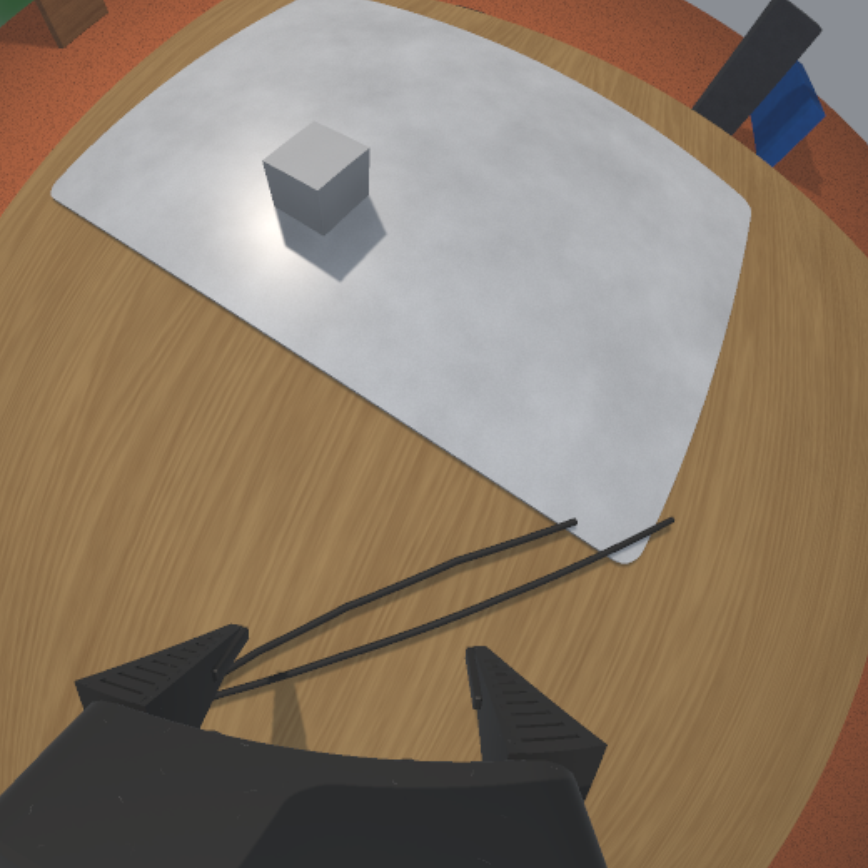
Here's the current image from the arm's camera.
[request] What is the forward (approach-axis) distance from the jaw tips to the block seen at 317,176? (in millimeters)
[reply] The block seen at 317,176 is 45 millimeters ahead.
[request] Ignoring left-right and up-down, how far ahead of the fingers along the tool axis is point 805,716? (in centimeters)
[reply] I'd say 3.0 centimeters.
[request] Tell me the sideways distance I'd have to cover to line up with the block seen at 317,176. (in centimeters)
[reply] Estimate: 2.0 centimeters left.
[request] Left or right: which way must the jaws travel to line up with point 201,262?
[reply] Left!
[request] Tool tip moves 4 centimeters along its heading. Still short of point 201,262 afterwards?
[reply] Yes.
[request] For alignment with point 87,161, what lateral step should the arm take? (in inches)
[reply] Should be 6.9 inches left.
